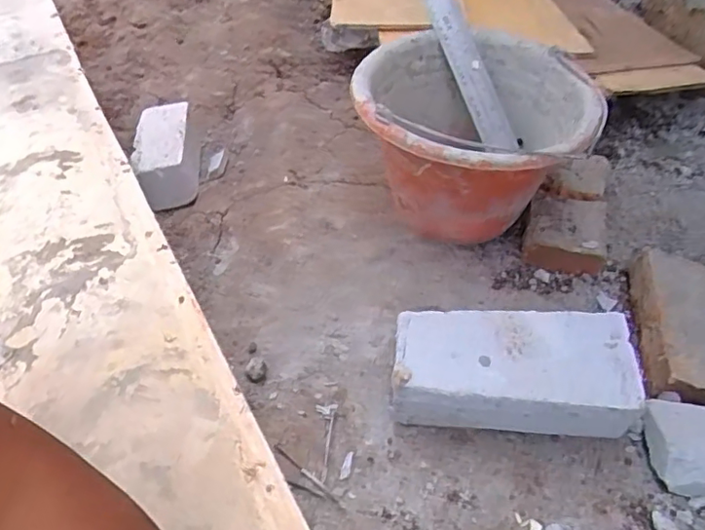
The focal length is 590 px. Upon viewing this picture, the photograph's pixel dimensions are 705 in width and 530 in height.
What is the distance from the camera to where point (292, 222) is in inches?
28.46

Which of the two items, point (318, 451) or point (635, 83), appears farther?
point (635, 83)

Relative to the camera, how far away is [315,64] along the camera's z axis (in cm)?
107.9

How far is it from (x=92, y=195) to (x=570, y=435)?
0.584 m

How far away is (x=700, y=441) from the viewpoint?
0.495m

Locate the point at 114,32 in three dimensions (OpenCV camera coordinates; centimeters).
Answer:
(-53.3, -52.0, 131.6)

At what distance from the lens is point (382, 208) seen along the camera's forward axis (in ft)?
2.365

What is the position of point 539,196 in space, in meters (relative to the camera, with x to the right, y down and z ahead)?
(0.221, -0.081, 0.693)

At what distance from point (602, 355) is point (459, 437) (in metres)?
0.145

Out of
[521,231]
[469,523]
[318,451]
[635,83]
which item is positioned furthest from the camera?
[635,83]

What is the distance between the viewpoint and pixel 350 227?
2.314 feet

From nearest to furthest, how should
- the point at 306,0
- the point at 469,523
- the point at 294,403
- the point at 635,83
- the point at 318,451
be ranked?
1. the point at 469,523
2. the point at 318,451
3. the point at 294,403
4. the point at 635,83
5. the point at 306,0

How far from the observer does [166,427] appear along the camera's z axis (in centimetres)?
47.3

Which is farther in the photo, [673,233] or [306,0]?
[306,0]

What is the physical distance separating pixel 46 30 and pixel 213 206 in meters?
0.691

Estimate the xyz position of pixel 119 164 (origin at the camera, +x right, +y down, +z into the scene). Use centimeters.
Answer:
(-29.6, -12.8, 74.7)

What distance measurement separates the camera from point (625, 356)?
491mm

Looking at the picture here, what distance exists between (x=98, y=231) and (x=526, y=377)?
0.477 metres

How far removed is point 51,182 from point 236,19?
697 millimetres

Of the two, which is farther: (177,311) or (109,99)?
(109,99)

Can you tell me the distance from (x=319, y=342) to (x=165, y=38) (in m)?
0.929

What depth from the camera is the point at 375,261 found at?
0.666 meters

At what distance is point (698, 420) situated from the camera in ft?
1.689
